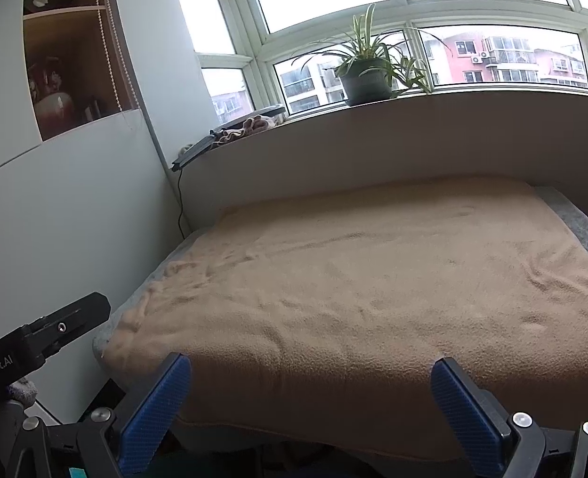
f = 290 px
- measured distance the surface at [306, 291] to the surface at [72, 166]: 23 in
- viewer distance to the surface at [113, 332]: 16 in
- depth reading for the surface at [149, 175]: 27 in
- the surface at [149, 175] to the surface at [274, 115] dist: 16 in
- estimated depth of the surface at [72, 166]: 19 in
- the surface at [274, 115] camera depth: 32 in
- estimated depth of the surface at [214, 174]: 27 in
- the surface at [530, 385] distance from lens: 5 in
